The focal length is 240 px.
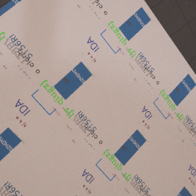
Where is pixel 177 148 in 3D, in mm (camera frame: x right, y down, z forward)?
(53, 33, 158)

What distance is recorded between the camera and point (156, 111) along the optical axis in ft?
0.50

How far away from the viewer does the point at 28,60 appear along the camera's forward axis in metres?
0.12

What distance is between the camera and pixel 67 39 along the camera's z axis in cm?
13.3

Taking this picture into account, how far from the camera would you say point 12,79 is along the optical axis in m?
0.12

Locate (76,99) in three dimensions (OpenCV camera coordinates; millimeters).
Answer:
(-12, 1, 133)

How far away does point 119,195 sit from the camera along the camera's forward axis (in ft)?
0.46

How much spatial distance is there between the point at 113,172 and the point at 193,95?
76 millimetres

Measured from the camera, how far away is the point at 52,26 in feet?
0.43

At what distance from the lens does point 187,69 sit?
0.16 meters

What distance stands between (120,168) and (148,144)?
2.4 centimetres

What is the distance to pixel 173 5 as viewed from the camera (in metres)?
0.16

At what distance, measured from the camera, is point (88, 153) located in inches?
5.28

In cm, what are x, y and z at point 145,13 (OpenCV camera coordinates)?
(3.0, -5.2, 15.3)
